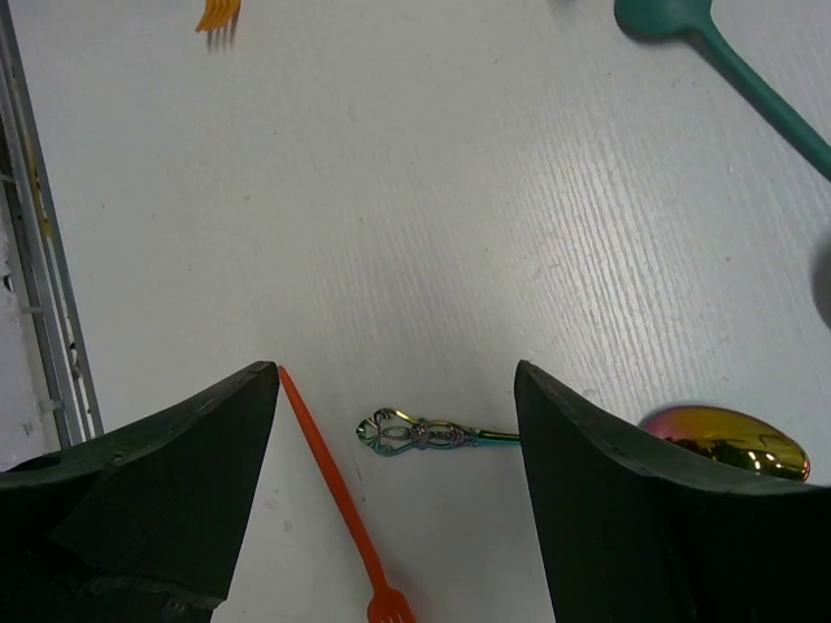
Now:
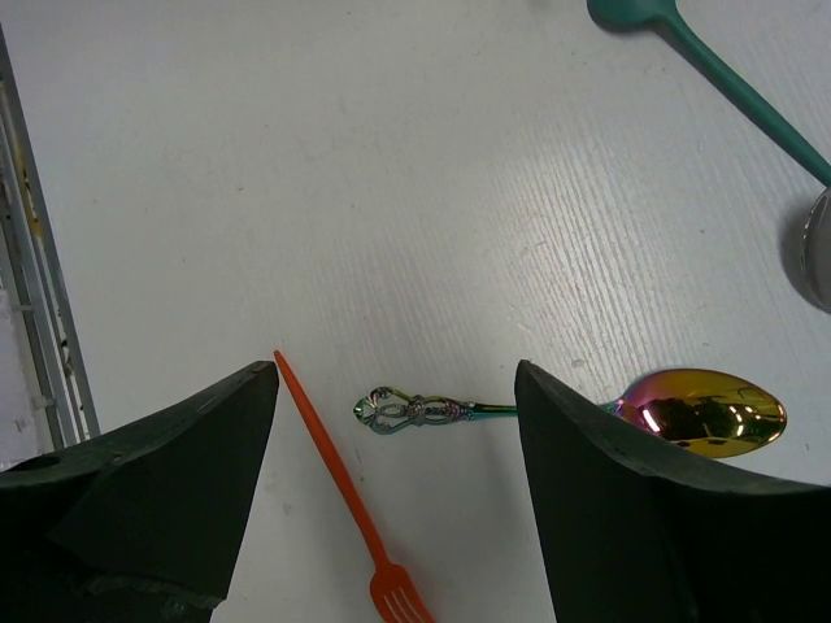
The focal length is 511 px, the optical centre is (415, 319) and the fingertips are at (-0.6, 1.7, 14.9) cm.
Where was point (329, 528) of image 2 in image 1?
[328, 548]
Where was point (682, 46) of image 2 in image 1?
[715, 58]
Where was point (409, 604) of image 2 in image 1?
out of view
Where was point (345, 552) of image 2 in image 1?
[344, 573]
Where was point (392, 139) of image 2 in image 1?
[403, 151]
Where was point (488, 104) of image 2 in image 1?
[505, 116]
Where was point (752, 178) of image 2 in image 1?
[785, 204]
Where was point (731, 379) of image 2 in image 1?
[753, 422]
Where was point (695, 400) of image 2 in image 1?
[710, 442]
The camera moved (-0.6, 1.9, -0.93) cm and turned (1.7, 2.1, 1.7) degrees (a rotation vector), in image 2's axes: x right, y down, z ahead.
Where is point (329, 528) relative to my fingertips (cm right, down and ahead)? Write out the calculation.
Match in image 1: (328, 548)
Lens distortion: small
With the camera's turn undone = (328, 548) rotated by (-1.7, -2.1, -1.7) degrees = (314, 571)
Disparity in y = 571 - 528 = 43 px
Pixels from centre = 571 - 319 = 252 px
Depth = (focal length * move down - pixels from centre * move ahead) / disparity = (511 * 1.9 - 252 * (-0.93)) / 43 = (970.9 - (-234.36)) / 43 = 1205.26 / 43 = 28.0 cm
Right of the camera ≈ -4.8 cm
Down from the camera ≈ 11.6 cm
From the fingertips = (right, down, depth) - fingertips = (-4.8, 11.6, 28.0) - (-0.6, 1.7, 14.9) = (-4.2, 9.9, 13.1) cm
Between the fingers? no
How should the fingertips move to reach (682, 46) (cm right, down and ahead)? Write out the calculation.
Match in image 1: (715, 58)
Lens distortion: small
With the camera's turn undone = (715, 58) rotated by (-1.7, -2.1, -1.7) degrees = (679, 74)
Disparity in y = 74 - 46 = 28 px
Pixels from centre = 74 - 319 = -245 px
Depth = (focal length * move down - pixels from centre * move ahead) / disparity = (511 * 1.9 - (-245) * (-0.93)) / 28 = (970.9 - 227.85) / 28 = 743.05 / 28 = 26.5 cm
Right of the camera ≈ 14.0 cm
Down from the camera ≈ -14.4 cm
From the fingertips = (right, down, depth) - fingertips = (14.0, -14.4, 26.5) - (-0.6, 1.7, 14.9) = (14.6, -16.1, 11.6) cm
Between the fingers? no
